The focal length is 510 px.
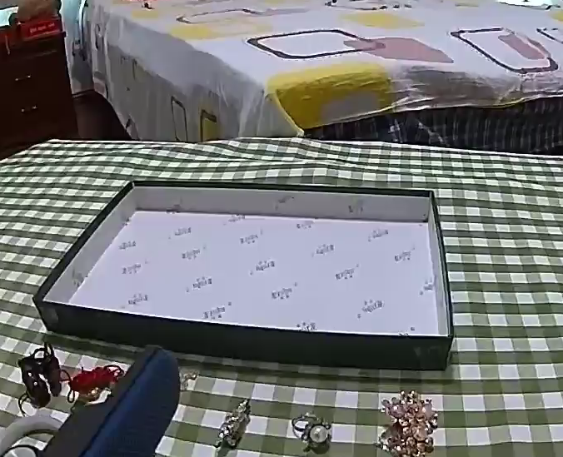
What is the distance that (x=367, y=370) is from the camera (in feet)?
1.16

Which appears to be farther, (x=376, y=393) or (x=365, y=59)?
(x=365, y=59)

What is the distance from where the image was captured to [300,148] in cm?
71.7

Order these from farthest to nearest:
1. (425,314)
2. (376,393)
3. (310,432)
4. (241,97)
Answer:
(241,97), (425,314), (376,393), (310,432)

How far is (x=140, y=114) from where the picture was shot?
1.45 meters

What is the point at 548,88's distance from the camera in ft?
3.35

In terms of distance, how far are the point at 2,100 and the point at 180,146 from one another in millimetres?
1813

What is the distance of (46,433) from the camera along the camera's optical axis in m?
0.32

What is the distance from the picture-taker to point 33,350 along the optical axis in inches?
15.28

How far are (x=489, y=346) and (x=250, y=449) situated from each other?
0.635 ft

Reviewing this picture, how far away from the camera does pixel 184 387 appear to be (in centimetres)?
35.1

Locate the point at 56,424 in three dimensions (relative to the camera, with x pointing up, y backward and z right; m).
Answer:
(-0.137, -0.319, -0.165)

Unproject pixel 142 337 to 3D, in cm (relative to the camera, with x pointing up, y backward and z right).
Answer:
(-8.3, -38.0, -10.9)

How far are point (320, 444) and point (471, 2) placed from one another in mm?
1739

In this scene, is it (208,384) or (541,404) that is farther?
(208,384)

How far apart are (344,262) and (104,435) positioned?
39.0cm

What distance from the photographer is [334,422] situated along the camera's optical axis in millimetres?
318

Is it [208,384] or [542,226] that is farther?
[542,226]

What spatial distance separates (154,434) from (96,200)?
0.54 meters

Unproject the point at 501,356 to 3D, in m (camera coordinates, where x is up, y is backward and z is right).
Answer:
(-0.098, -0.349, 0.162)

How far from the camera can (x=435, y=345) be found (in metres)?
0.33

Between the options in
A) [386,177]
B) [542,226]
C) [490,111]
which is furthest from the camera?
[490,111]

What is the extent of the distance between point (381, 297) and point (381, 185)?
0.19 metres
